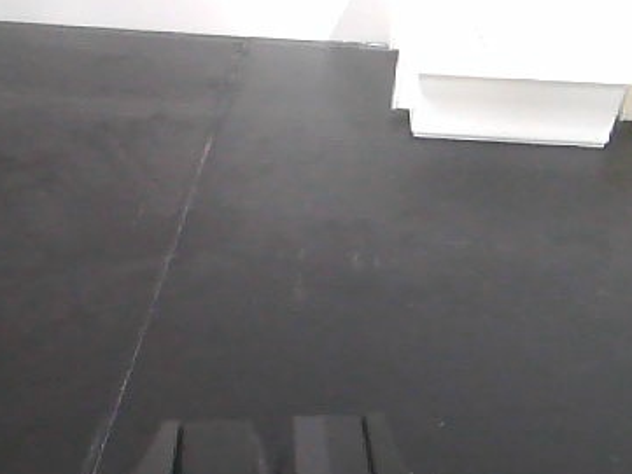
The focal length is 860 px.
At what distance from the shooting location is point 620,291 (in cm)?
44.8

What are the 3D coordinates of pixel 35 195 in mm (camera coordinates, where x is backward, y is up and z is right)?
(-500, 25, -164)

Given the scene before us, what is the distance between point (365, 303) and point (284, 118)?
9.19 inches

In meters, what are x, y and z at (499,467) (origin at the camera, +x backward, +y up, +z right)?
(-0.333, -0.088, 0.070)

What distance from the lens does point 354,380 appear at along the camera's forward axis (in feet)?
1.221

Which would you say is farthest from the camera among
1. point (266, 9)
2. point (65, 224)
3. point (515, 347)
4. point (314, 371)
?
point (266, 9)

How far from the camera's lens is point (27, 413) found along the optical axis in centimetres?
34.2

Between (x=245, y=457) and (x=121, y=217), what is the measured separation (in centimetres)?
39.7

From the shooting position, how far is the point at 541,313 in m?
0.425

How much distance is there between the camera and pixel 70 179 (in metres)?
0.521

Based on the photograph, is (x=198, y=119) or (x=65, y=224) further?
(x=198, y=119)

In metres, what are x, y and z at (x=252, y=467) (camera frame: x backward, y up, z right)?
(-0.099, -0.027, -0.007)

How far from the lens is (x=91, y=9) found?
779 mm

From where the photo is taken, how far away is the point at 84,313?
15.81 inches

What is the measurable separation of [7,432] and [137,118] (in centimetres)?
32.1

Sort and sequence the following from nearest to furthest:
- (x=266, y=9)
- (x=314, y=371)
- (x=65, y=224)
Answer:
(x=314, y=371) → (x=65, y=224) → (x=266, y=9)

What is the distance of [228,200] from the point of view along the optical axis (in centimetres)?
50.8

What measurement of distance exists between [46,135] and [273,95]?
17.4 cm

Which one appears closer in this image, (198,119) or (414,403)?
(414,403)

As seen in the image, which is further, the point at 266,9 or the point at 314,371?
the point at 266,9

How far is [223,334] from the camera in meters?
0.394

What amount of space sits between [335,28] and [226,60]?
11.4 cm

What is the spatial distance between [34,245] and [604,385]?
0.289 m
